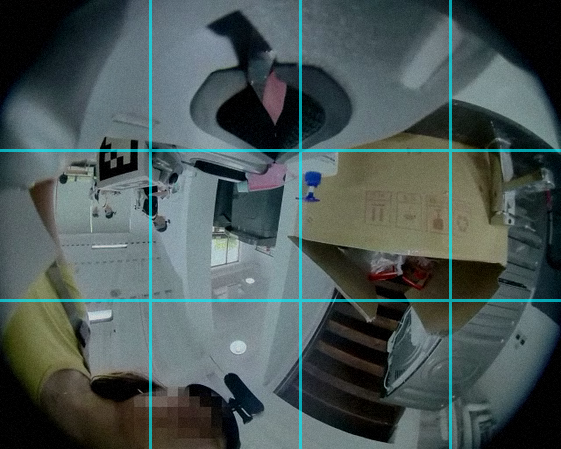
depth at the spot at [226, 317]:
387.1 cm
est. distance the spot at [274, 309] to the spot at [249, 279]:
634.8 cm
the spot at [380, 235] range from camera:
20.9 cm
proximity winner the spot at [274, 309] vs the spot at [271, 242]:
The spot at [274, 309]
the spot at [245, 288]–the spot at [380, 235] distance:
669.0 cm
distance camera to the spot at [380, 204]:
21.5 cm
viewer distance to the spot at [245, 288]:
592.0 cm
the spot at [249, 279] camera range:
642.7 cm
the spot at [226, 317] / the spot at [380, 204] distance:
523.8 cm
